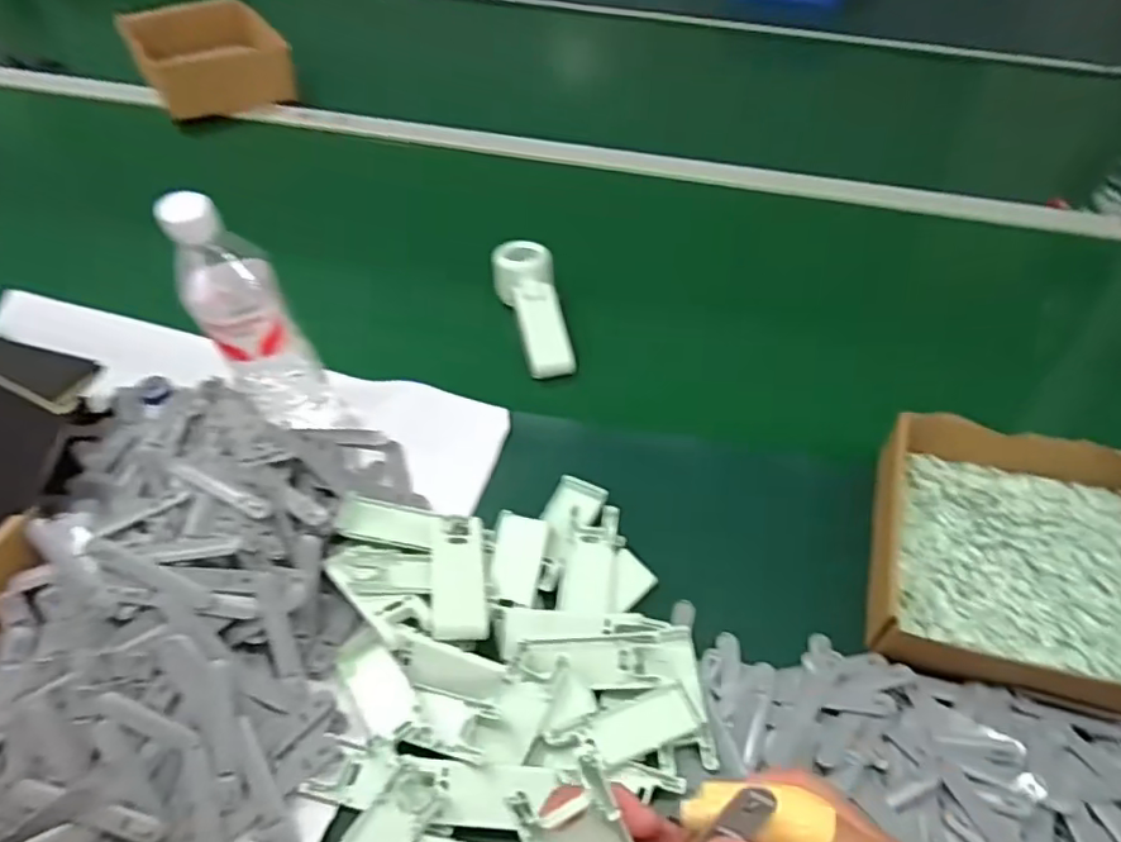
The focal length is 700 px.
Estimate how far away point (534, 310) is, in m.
0.698
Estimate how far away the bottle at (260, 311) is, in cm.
56.2
